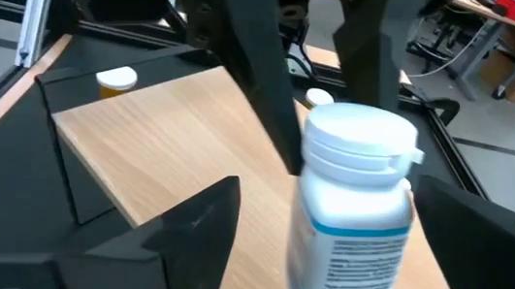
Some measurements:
After turning this image a quarter turn clockwise, is the white cap at <116, 79> below or above the white bottle at <351, 218>? above
If the white cap at <116, 79> should be pushed away from the white bottle at <351, 218>, do the fingers go on its left or right side in the camera image? right
If the image is covered over from the bottom upward, is the white bottle at <351, 218> hidden before the white cap at <116, 79>? yes
